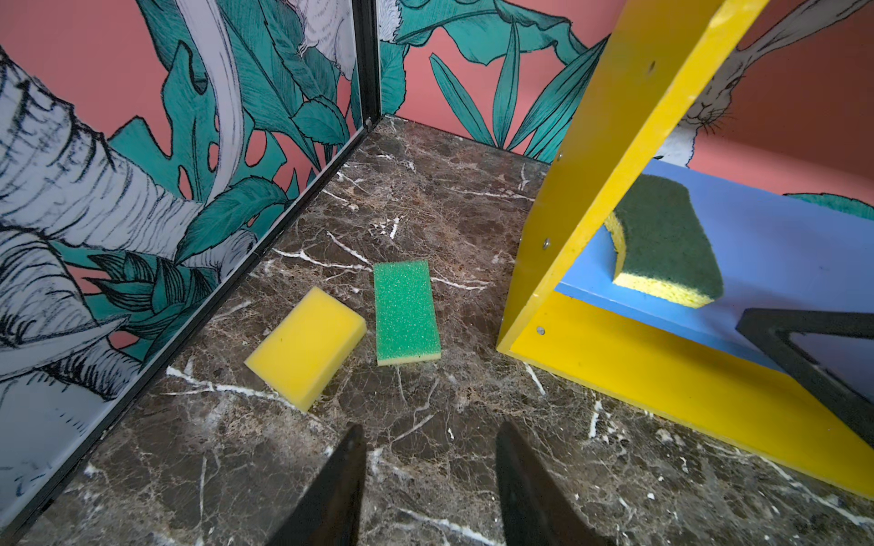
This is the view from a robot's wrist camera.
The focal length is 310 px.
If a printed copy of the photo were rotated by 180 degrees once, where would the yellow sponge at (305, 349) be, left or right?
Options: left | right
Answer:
right
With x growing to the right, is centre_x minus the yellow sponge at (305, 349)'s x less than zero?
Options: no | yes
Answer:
no
